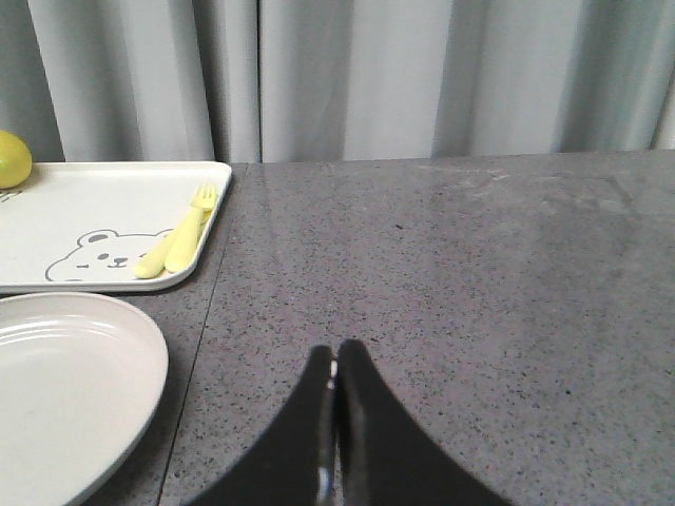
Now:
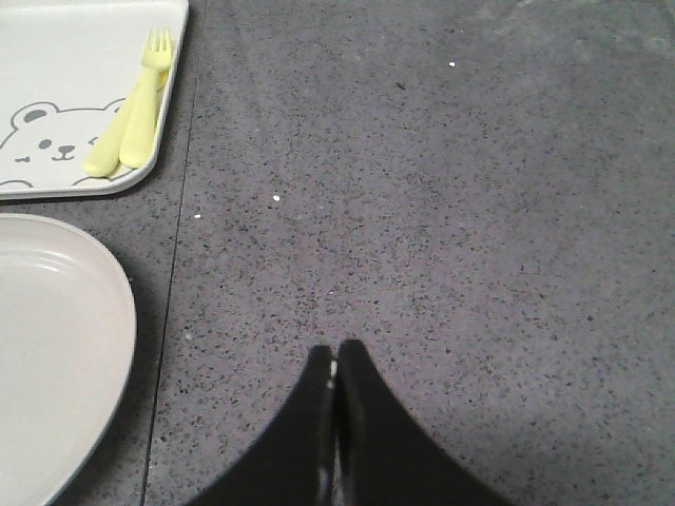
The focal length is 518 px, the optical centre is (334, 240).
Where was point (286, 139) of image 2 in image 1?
[303, 258]
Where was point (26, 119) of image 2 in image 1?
[90, 240]
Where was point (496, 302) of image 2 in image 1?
[483, 377]
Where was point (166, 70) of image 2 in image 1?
[209, 210]
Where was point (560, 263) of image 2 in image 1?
[539, 350]
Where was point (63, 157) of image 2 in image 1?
[117, 265]
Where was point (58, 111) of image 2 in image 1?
[117, 235]
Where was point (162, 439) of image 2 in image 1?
[176, 475]
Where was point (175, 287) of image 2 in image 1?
[200, 358]
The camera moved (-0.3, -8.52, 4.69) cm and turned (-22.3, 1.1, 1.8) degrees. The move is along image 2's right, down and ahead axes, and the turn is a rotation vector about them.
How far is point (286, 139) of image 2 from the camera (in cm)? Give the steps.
In image 1: (303, 258)
Lens distortion: small
Without the rotation = (303, 258) rotated by (22.3, -1.1, -1.8) degrees = (288, 49)
Disparity in y = 49 - 139 = -90 px
Pixels from centre = 49 - 240 = -191 px
Depth = (focal length × move down - pixels from centre × move ahead) / disparity = (518 × (-8.52) - (-191) × 4.69) / (-90) = (-4413.36 - (-895.79)) / (-90) = -3517.57 / (-90) = 39.1 cm
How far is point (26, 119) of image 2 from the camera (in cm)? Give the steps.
In image 1: (90, 240)
Lens distortion: small
Without the rotation = (90, 240) rotated by (22.3, -1.1, -1.8) degrees = (55, 35)
Disparity in y = 35 - 119 = -84 px
Pixels from centre = 35 - 240 = -205 px
Depth = (focal length × move down - pixels from centre × move ahead) / disparity = (518 × (-8.52) - (-205) × 4.69) / (-84) = (-4413.36 - (-961.45)) / (-84) = -3451.91 / (-84) = 41.1 cm
